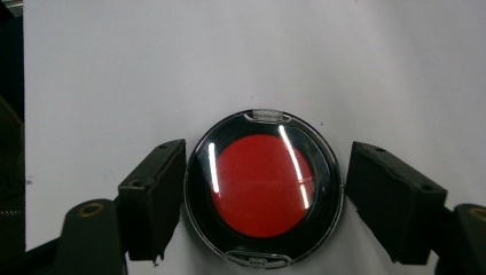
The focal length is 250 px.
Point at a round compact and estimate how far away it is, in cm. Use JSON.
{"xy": [264, 186], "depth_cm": 9.7}
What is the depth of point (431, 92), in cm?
11.6
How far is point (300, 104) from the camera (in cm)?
11.5
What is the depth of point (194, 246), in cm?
9.8
